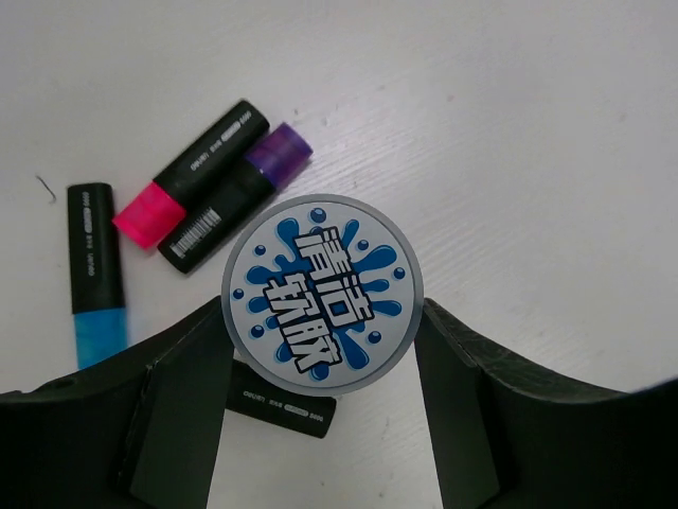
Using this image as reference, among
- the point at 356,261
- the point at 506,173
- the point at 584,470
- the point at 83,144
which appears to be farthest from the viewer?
the point at 506,173

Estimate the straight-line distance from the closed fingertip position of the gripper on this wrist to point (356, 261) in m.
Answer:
0.026

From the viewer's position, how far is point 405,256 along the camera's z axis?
133 millimetres

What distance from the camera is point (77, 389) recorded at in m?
0.070

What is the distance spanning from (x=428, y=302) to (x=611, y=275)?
20.6 centimetres

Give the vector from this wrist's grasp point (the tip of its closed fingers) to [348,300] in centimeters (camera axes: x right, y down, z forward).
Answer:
(0.8, -0.4, -1.9)

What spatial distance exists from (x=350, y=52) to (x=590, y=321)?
0.772 ft

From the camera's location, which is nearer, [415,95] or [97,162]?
[97,162]

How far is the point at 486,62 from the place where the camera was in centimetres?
27.6

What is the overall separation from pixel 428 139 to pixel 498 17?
102 millimetres

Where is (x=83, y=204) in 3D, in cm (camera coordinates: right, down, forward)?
(-14.5, -3.1, 23.0)

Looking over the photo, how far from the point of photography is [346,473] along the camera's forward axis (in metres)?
0.246

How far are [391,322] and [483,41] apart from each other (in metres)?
0.236

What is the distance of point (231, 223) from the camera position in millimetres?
238

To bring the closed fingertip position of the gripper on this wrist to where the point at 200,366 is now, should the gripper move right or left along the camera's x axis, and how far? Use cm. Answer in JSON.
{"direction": "left", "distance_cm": 3.1}

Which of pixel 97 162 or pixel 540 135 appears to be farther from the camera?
pixel 540 135

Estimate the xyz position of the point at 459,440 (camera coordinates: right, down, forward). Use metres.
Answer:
(0.027, 0.041, 0.093)

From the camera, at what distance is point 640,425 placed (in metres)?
0.042

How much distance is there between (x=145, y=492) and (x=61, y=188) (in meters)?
0.222

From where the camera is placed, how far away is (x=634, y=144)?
0.283 metres

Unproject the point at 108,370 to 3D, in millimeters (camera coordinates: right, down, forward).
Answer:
(-47, 22, 83)

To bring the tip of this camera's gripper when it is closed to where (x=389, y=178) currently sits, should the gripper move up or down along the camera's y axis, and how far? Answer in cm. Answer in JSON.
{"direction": "up", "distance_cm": 6.8}

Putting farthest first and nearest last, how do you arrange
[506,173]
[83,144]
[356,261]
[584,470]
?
[506,173]
[83,144]
[356,261]
[584,470]

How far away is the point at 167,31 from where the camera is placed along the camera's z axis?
0.255 meters

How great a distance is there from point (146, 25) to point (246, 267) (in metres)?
0.208

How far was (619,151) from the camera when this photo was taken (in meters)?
0.282

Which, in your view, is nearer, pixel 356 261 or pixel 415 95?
pixel 356 261
